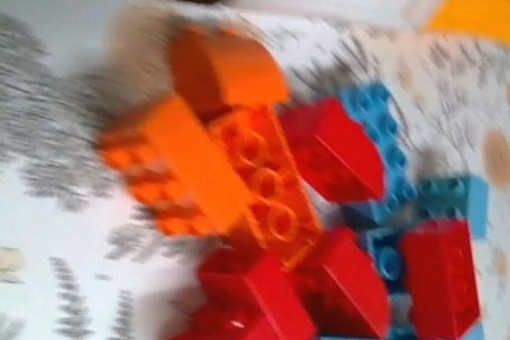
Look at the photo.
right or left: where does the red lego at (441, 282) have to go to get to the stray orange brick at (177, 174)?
Left
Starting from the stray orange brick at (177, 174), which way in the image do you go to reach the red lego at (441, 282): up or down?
Down
